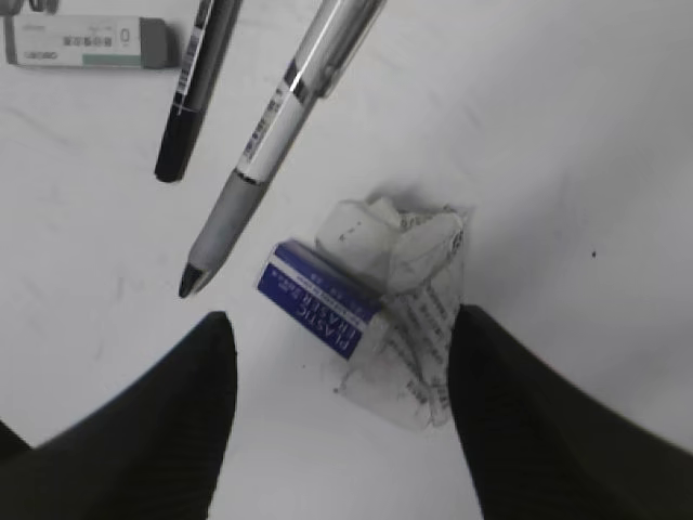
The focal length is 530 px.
I need the distance from the fingertips to the paper near (417, 282).
Answer:
5.3 centimeters
